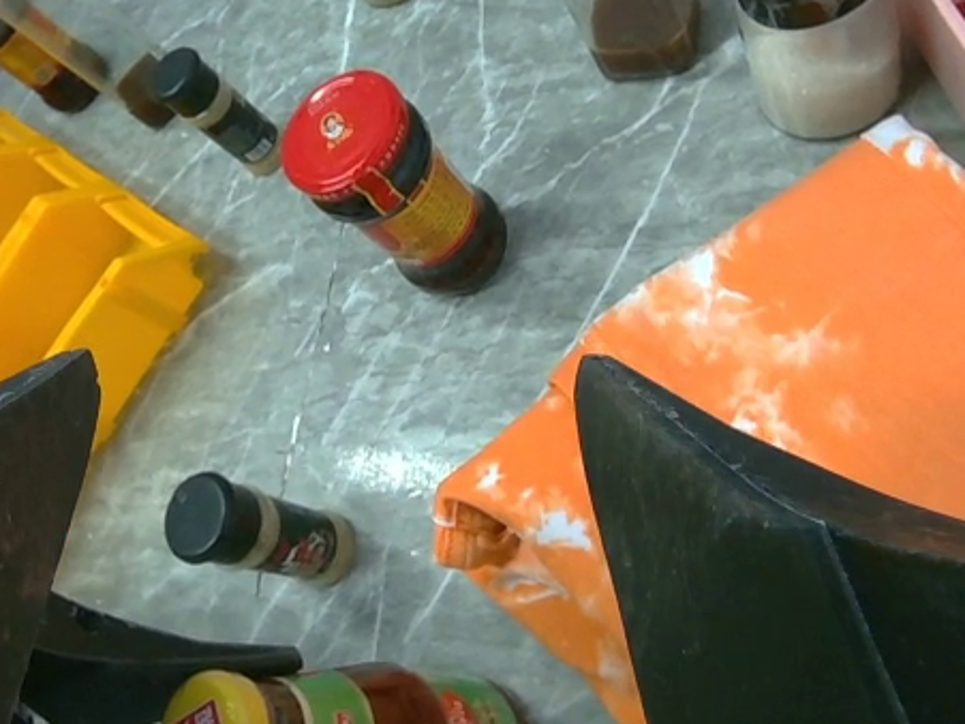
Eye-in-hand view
**What distance separates the red-lidded jar located at 360,155 from the camera (inches)? No need to be exact. Digits only.**
15

**What distance separates the black-capped spice jar located at 219,521 from the camera (inches)? No need to be exact. Digits only.**
15

**What distance separates the orange cloth located at 850,326 from the camera (inches)? No need to be exact. Digits only.**
13

**Can you tell whether the black-capped spice jar located at 219,521 is broader than 2.2 in?**
no

**Tell me the distance between the orange cloth located at 850,326 and the black-capped spice jar located at 219,521. In inches, please. No need to be exact. Digits only.**
11

